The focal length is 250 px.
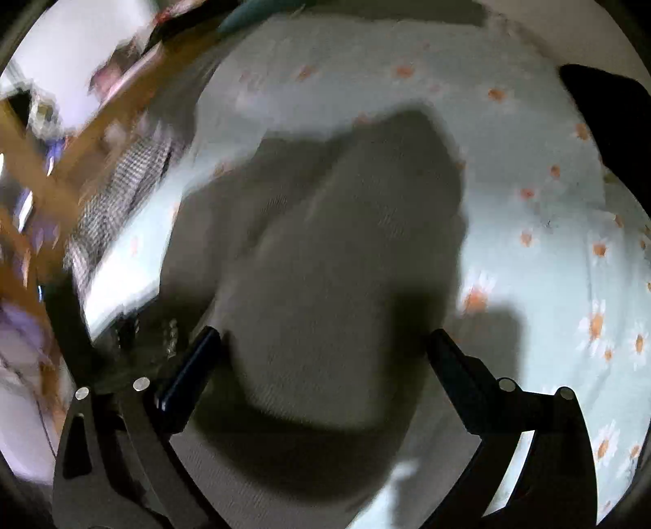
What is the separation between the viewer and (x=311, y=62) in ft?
1.10

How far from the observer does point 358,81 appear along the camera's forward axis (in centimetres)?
30.1

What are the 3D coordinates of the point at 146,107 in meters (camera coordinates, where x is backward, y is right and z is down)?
(-0.474, -0.513, -0.453)

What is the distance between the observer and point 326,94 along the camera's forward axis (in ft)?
1.02

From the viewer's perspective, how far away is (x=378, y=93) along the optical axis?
286 millimetres

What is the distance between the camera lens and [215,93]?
393 millimetres

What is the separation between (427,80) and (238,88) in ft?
1.11

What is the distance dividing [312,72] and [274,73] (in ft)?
0.26

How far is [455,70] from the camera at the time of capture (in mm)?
262

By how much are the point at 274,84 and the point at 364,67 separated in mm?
155

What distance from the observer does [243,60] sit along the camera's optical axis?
0.39 metres

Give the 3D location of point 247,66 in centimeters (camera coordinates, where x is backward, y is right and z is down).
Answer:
(-37.9, -15.9, -40.9)

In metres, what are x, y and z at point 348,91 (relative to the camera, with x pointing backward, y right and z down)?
(-0.302, 0.034, -0.253)

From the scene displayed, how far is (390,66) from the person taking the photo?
0.965 ft

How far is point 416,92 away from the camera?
0.882 ft
